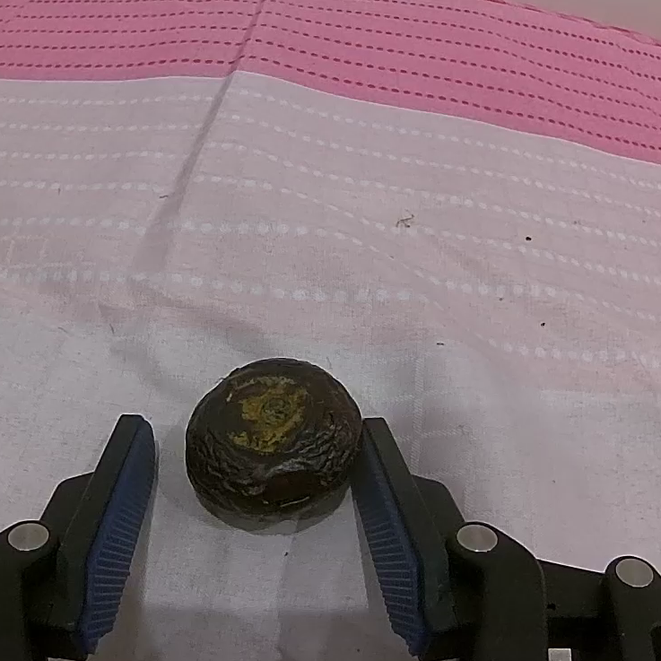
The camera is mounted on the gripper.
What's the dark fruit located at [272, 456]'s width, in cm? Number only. 3.7
